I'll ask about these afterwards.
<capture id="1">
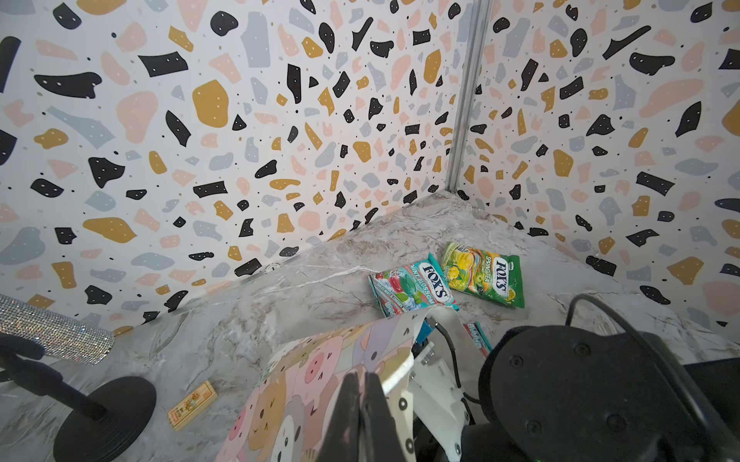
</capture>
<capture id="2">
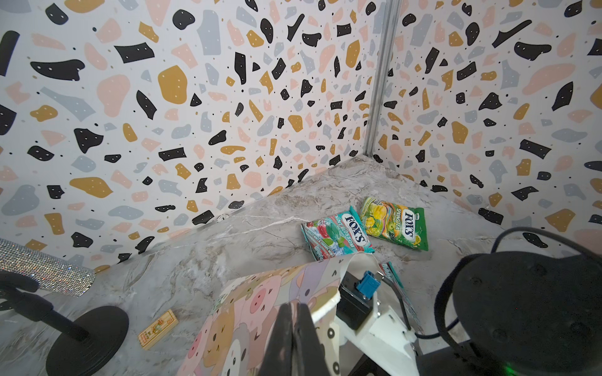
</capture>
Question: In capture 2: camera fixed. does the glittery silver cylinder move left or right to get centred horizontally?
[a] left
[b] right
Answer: [b]

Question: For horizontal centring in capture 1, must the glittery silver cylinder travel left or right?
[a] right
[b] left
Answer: [a]

